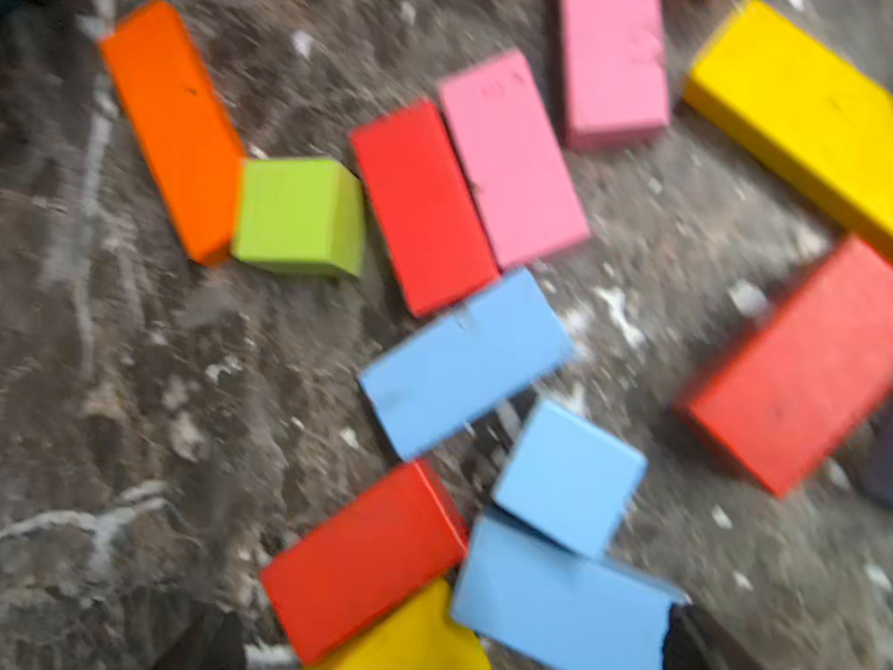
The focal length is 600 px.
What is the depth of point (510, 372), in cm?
17.6
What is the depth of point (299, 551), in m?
0.181
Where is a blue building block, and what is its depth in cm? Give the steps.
Location: (496, 343)
Edges: (378, 418), (551, 309)
Span in the image = √((551 − 378)² + (418 − 309)²) = 204 px
Real span ≈ 6.0 cm
Distance from the camera = focal length × real span ÷ span in the image = 600 × 6.0 ÷ 204 = 17.6 cm
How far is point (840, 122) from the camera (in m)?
0.167
